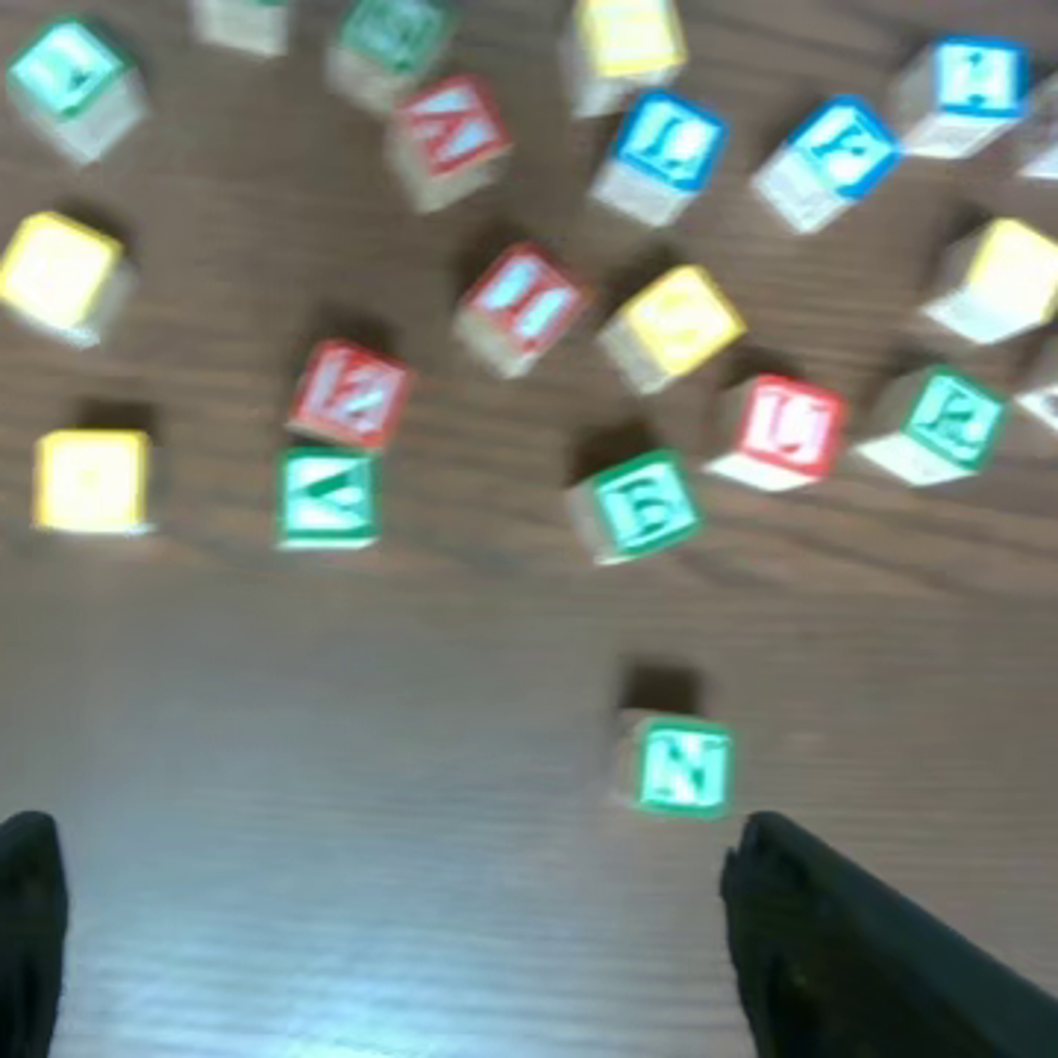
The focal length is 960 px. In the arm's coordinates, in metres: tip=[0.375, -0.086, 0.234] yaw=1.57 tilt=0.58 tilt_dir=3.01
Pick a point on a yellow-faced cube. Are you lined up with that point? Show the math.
Yellow-faced cube: at (92, 459)
Going straight down, the gripper lands at: (324, 708)
Offset right in the picture ≈ -0.076 m
Offset up in the picture ≈ 0.080 m
Picture right, in the arm's axes = (cos(yaw), sin(yaw)) = (cos(1.57), sin(1.57)) = (0.001, 1.000)
Picture up, in the arm's axes = (-sin(yaw), cos(yaw)) = (-1.000, 0.001)
Move = offset right × picture right + offset up × picture up = -0.076 × (0.001, 1.000) + 0.080 × (-1.000, 0.001) = (-0.080, -0.076) m
Goal = tip + move = (0.375, -0.086) + (-0.080, -0.076) = (0.295, -0.162) m
Distance to move = √((-0.080)² + (-0.076)²) = 0.110 m
Lined up (within 0.02 m)? 0.110 ≥ 0.02, so no
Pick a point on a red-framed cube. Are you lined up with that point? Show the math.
Red-framed cube: at (354, 386)
Going straight down, the gripper lands at: (324, 708)
Offset right in the picture ≈ 0.007 m
Offset up in the picture ≈ 0.107 m
Picture right, in the arm's axes = (cos(yaw), sin(yaw)) = (cos(1.57), sin(1.57)) = (0.001, 1.000)
Picture up, in the arm's axes = (-sin(yaw), cos(yaw)) = (-1.000, 0.001)
Move = offset right × picture right + offset up × picture up = 0.007 × (0.001, 1.000) + 0.107 × (-1.000, 0.001) = (-0.107, 0.007) m
Goal = tip + move = (0.375, -0.086) + (-0.107, 0.007) = (0.268, -0.079) m
Distance to move = √((-0.107)² + 0.007²) = 0.107 m
Lined up (within 0.02 m)? 0.107 ≥ 0.02, so no
